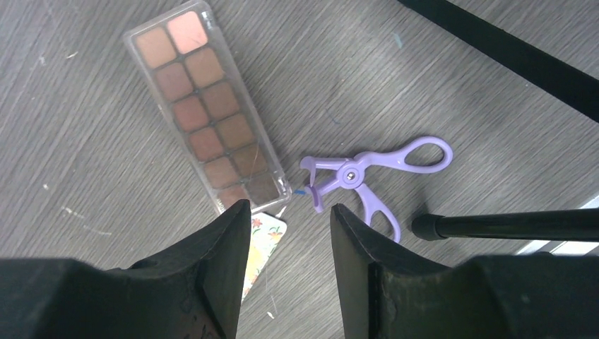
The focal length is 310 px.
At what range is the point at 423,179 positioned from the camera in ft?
0.691

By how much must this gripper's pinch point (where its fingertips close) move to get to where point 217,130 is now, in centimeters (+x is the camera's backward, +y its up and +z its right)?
(-4.1, 4.5, -4.6)

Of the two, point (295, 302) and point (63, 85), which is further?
point (295, 302)

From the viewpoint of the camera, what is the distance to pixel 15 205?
0.218 m

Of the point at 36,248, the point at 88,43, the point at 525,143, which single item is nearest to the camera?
the point at 88,43

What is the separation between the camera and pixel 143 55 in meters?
0.176

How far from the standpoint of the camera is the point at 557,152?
0.669 feet

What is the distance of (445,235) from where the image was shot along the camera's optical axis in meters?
0.189

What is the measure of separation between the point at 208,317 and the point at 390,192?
0.544 feet

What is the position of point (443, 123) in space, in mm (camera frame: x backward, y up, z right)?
(-197, 32, 96)

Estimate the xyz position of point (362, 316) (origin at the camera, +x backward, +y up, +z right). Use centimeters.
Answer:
(-7.8, -3.7, 1.7)

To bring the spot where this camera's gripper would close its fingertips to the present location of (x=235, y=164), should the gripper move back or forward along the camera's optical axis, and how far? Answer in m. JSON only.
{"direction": "forward", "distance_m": 0.047}

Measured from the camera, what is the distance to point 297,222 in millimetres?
222

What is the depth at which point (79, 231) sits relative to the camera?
0.740 feet

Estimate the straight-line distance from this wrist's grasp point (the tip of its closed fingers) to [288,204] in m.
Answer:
0.068

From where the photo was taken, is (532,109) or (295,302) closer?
(532,109)

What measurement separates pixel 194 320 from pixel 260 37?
0.525ft

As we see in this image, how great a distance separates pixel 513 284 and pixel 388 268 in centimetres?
3.8

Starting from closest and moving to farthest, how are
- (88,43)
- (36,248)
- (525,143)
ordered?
(88,43) → (525,143) → (36,248)

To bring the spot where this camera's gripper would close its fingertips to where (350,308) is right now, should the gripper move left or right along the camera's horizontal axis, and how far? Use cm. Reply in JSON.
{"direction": "right", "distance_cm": 2.0}

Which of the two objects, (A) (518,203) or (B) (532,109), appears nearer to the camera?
(B) (532,109)

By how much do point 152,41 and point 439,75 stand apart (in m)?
0.172

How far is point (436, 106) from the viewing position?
193 mm

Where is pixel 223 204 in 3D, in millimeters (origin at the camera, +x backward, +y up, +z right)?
(-205, -21, -49)

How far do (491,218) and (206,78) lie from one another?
0.175 m

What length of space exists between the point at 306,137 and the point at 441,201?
10.8cm

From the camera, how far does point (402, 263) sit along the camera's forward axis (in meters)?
0.075
